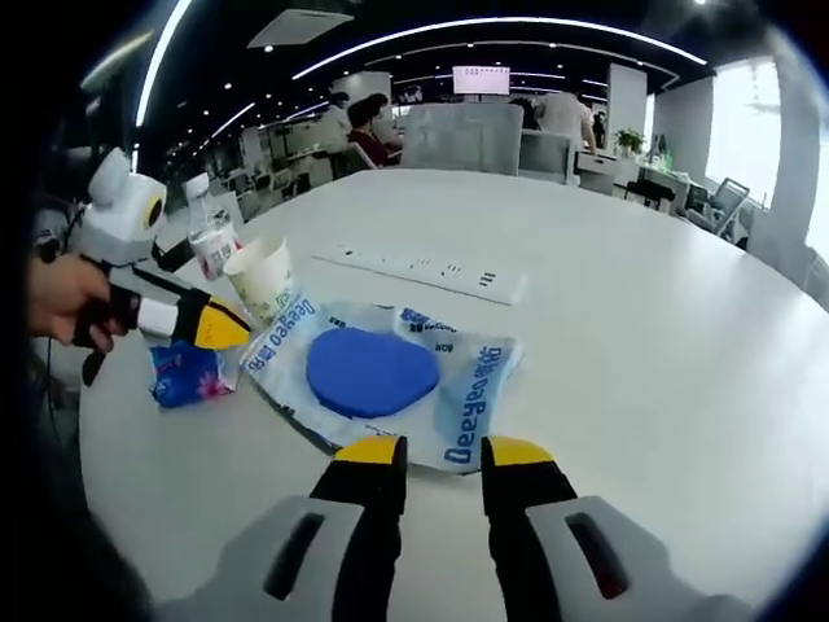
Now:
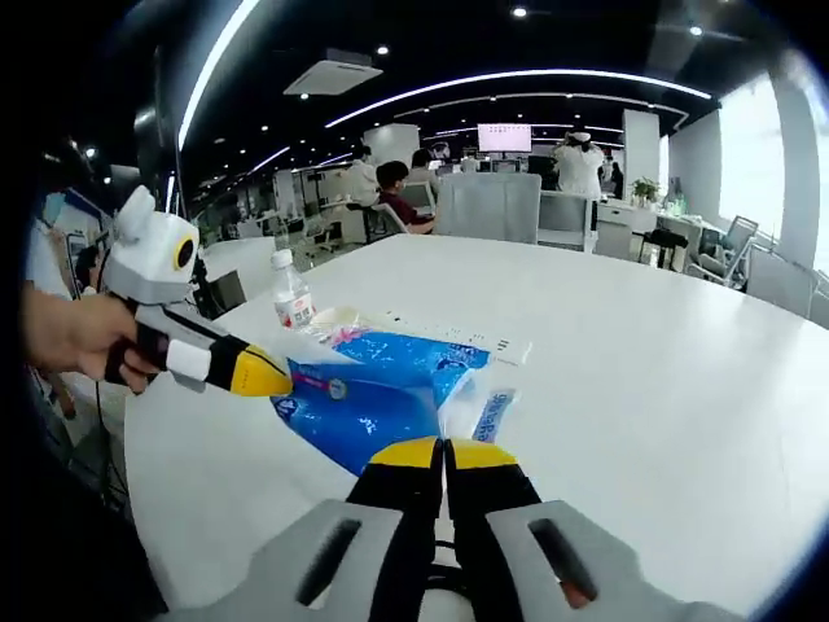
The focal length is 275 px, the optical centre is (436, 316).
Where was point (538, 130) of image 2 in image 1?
[516, 78]
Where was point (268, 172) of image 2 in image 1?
[234, 132]
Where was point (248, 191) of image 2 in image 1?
[214, 154]
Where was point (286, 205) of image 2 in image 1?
[254, 162]
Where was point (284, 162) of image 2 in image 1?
[250, 119]
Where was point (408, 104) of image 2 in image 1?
[380, 51]
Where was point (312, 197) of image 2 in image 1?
[280, 152]
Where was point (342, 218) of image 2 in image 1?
[310, 169]
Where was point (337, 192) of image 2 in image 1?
[306, 145]
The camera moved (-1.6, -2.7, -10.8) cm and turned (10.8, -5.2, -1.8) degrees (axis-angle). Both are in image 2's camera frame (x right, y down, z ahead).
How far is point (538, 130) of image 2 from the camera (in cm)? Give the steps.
Match in image 1: (516, 78)
Lens distortion: too large to triangulate
Depth ≈ 428.6 cm
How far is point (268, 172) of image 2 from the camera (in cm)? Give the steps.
Match in image 1: (234, 132)
Lens distortion: too large to triangulate
Depth ≈ 436.6 cm
